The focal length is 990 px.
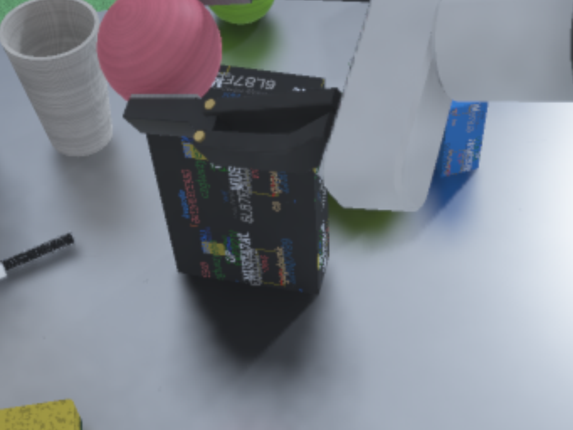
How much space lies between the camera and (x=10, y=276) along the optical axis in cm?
69.9

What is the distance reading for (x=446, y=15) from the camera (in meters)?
0.37

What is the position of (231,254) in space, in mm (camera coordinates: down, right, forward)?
(26, -37, 661)

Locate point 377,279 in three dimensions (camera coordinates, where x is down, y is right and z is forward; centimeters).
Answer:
(4.5, 6.3, 68.1)

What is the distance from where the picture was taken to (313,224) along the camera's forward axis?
2.024 feet

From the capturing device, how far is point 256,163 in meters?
0.41

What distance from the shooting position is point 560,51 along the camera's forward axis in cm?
34.4

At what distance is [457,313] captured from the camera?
65.9cm

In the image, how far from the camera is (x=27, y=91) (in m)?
0.72

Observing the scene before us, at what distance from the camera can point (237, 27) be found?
860 mm

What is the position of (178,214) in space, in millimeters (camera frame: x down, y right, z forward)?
(0, -68, 641)

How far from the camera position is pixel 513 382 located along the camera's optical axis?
24.51 inches
